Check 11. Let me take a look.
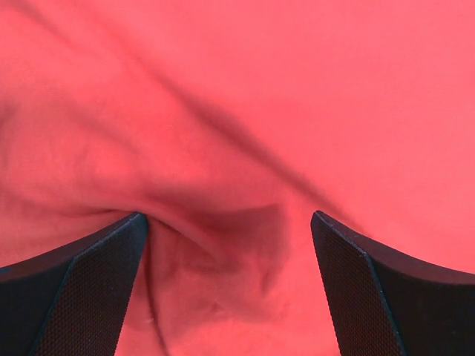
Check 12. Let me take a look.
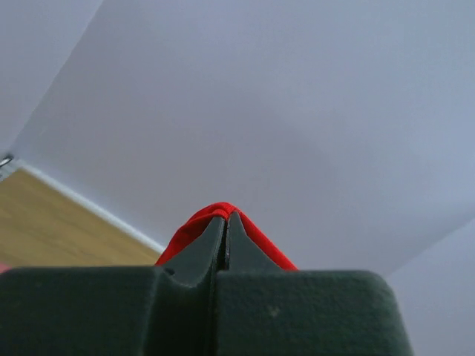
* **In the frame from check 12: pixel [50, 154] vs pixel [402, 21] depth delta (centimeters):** 12.5
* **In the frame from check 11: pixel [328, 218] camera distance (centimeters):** 13.3
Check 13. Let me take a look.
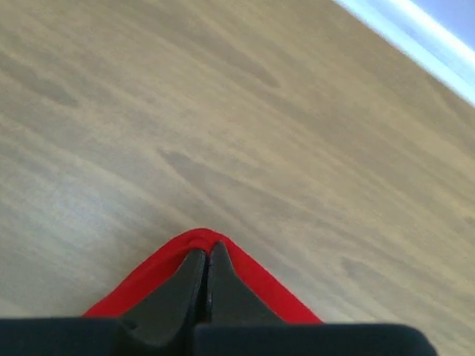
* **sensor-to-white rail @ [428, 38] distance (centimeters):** 27.4
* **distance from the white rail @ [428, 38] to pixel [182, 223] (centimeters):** 20.5
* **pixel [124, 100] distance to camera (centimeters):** 22.2
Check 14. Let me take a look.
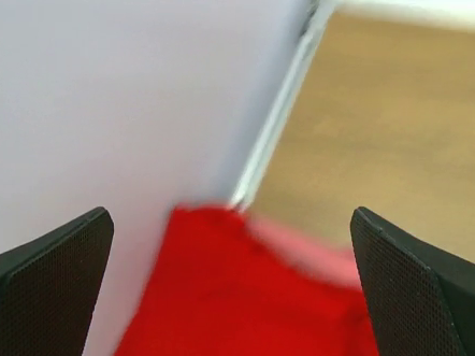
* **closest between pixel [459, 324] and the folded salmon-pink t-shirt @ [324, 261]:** pixel [459, 324]
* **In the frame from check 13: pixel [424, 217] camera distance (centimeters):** 25.2
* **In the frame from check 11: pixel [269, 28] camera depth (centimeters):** 15.2
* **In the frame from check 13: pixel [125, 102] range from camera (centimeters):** 22.2
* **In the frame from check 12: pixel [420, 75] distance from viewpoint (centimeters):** 70.7
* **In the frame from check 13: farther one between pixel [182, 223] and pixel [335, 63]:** pixel [335, 63]
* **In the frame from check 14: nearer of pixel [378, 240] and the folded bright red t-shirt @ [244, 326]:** pixel [378, 240]
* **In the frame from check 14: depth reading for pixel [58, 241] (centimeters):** 11.2
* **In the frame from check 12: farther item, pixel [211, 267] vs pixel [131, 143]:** pixel [131, 143]
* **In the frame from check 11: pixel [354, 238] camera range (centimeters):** 10.4
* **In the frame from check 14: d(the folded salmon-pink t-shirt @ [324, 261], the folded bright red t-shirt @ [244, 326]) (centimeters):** 9.6
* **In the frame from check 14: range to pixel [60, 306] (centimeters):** 11.2
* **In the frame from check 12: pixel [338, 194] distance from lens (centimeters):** 88.3
